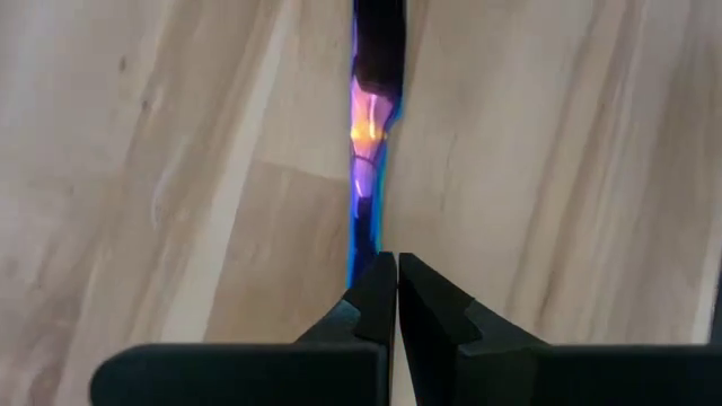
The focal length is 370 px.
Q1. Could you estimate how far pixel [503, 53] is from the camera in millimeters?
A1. 142

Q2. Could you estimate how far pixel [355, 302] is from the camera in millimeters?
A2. 73

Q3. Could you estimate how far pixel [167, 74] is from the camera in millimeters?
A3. 134

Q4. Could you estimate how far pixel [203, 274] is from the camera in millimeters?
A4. 130

